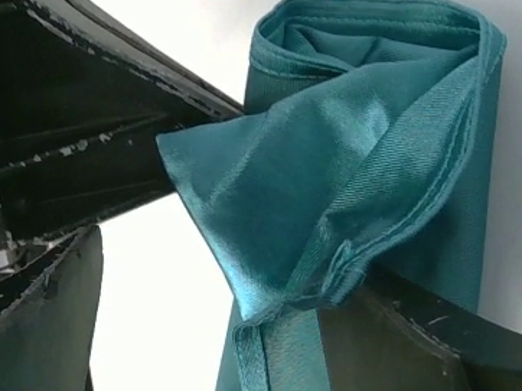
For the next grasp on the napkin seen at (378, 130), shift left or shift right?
Right, judging by the image.
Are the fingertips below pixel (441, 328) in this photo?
No.
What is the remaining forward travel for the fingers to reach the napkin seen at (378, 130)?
Something like 6 millimetres.
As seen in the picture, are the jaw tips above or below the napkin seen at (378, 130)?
The jaw tips appear below the napkin seen at (378, 130) in the picture.
